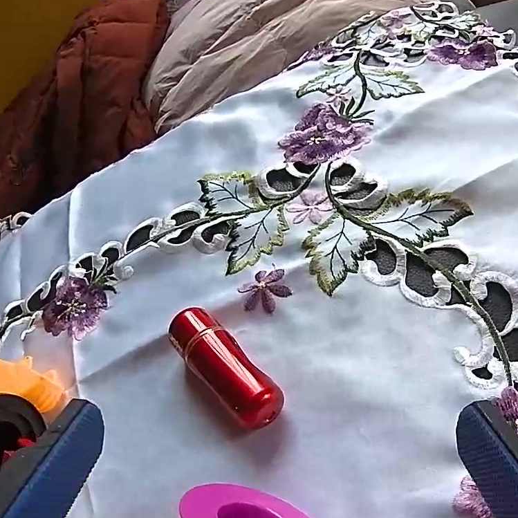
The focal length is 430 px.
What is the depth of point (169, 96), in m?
0.477
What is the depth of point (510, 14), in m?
0.309
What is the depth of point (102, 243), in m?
0.302
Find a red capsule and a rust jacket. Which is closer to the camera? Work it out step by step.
Red capsule: at (227, 368), depth ≈ 18.8 cm
Rust jacket: at (61, 106), depth ≈ 49.5 cm
Depths: 18.8 < 49.5
Closer: red capsule
